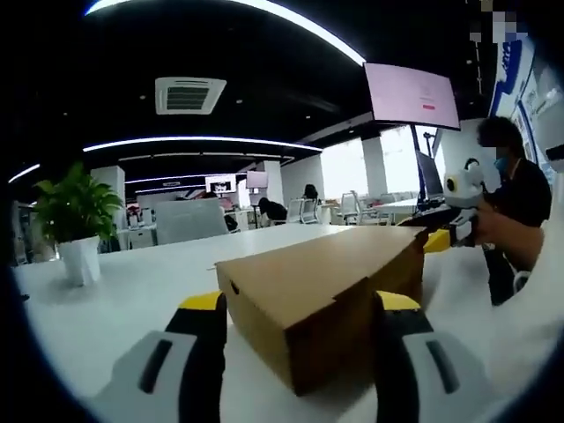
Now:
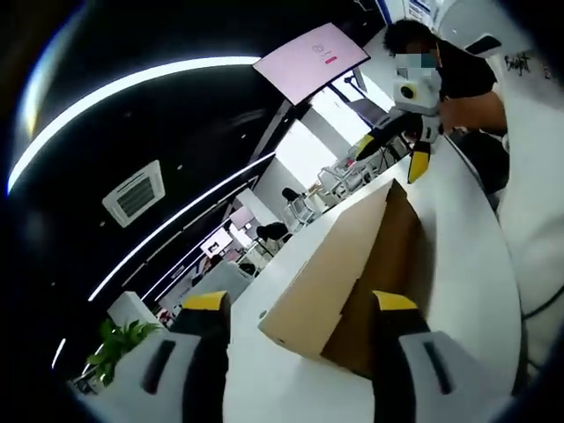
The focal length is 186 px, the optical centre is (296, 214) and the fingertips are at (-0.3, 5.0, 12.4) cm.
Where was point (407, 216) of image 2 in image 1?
[415, 269]
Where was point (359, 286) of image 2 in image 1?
[360, 286]
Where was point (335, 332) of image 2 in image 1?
[317, 314]
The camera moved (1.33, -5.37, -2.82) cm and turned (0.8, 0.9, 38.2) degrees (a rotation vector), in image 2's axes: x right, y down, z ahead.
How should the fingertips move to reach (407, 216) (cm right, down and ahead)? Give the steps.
Same point in image 1: (415, 269)
Lens distortion: too large to triangulate
Depth ≈ 27.1 cm
Right of the camera ≈ 18.6 cm
Down from the camera ≈ 0.4 cm
From the fingertips = (right, down, depth) − fingertips = (18.6, 0.4, 27.1) − (-0.3, 5.0, 12.4) = (18.9, -4.6, 14.7) cm
Between the fingers? no
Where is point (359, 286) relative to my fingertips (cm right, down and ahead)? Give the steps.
Same point in image 1: (360, 286)
Lens distortion: too large to triangulate
Depth ≈ 15.7 cm
Right of the camera ≈ 5.9 cm
Down from the camera ≈ 6.8 cm
From the fingertips = (right, down, depth) − fingertips = (5.9, 6.8, 15.7) − (-0.3, 5.0, 12.4) = (6.2, 1.8, 3.3) cm
Between the fingers? no
